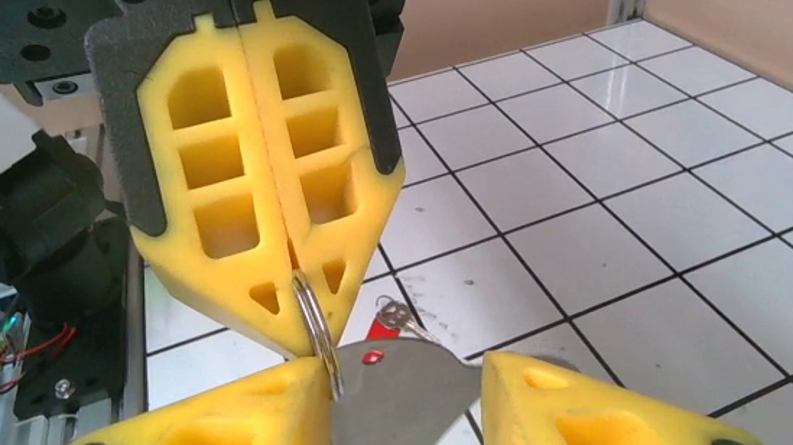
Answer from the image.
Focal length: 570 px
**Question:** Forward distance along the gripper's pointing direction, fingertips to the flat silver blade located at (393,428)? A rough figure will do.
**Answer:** 7 inches

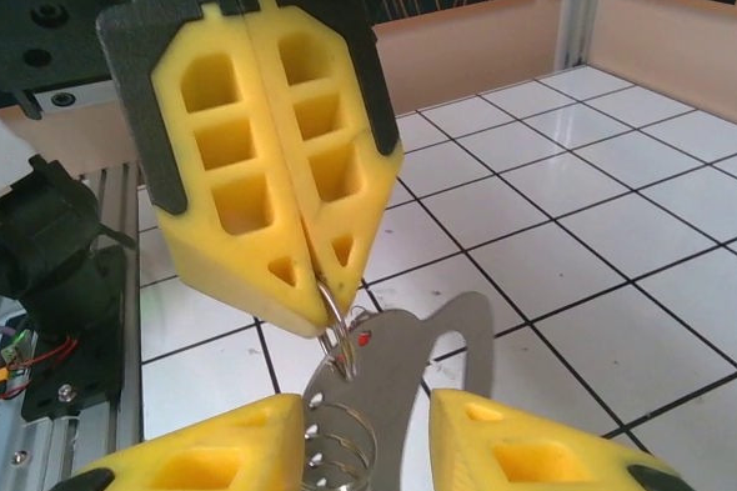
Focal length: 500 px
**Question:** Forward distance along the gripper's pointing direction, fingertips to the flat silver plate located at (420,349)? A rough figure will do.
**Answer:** 1 inch

